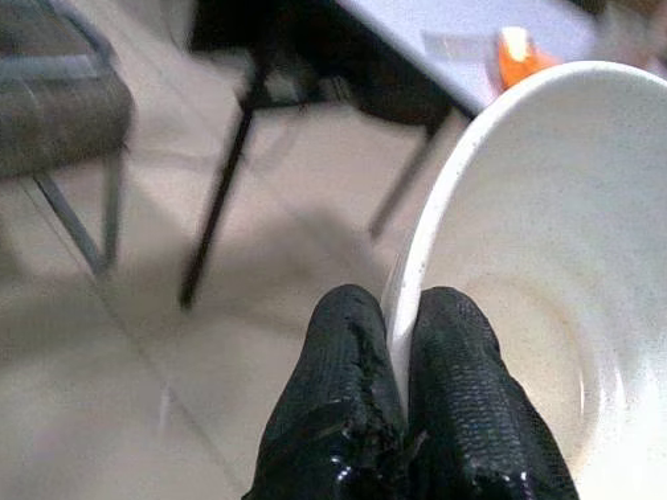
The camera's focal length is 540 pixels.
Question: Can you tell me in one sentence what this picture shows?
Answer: A gripper with black, textured fingers holds the rim of a white, rounded container above a pale tiled floor, with a table and a seat blurred in the background.

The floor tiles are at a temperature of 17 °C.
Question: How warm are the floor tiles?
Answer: The floor tiles are at 17 °C.

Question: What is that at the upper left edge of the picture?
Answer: Part of a chair

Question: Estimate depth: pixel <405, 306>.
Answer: 81 mm

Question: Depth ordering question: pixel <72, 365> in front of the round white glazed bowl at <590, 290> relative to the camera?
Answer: No

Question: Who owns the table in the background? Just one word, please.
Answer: Unknown

